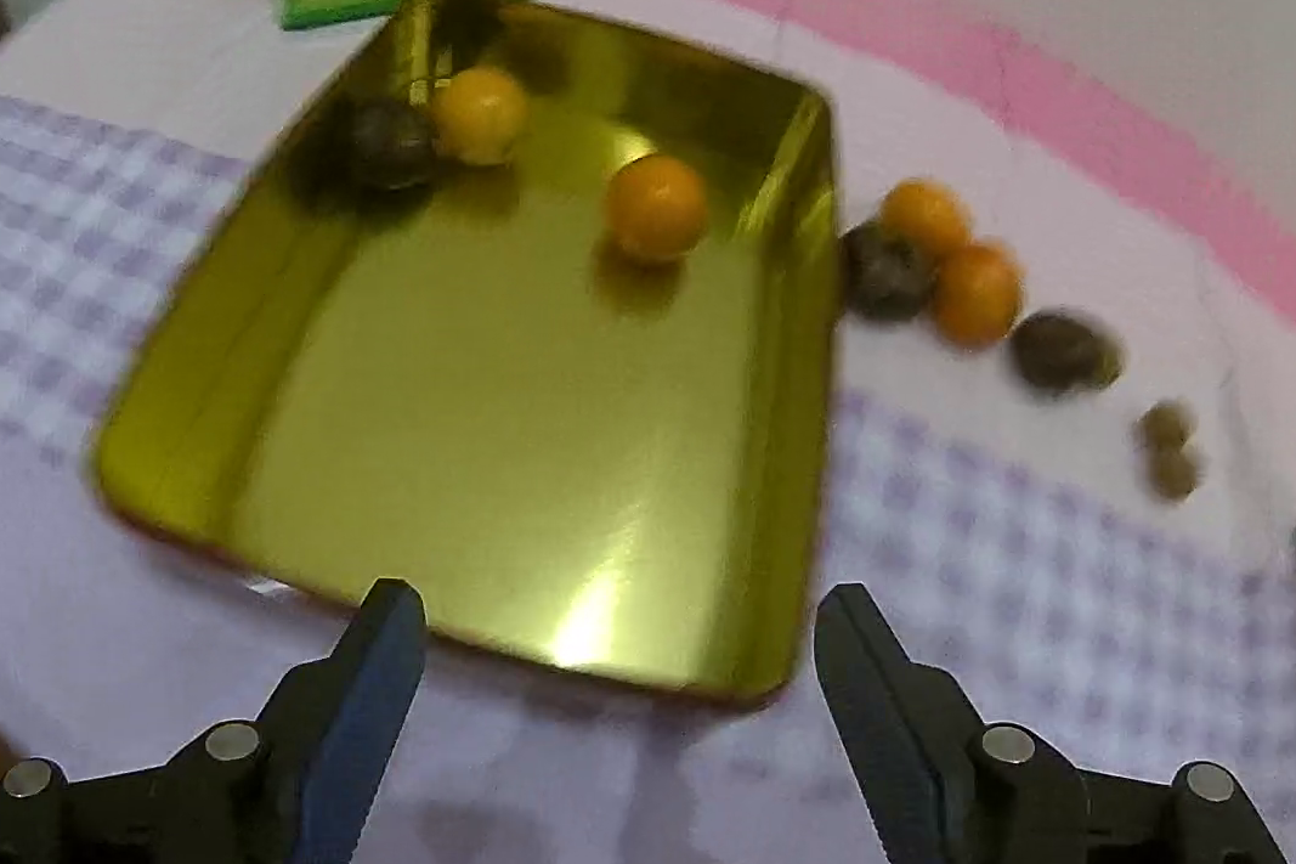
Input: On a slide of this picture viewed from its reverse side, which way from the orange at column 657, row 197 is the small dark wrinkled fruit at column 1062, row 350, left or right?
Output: left
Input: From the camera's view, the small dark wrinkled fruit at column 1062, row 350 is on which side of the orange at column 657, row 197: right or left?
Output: right
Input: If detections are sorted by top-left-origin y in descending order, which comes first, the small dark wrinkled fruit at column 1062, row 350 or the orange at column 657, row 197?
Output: the small dark wrinkled fruit
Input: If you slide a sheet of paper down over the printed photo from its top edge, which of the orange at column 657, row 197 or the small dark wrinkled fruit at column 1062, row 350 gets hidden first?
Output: the orange
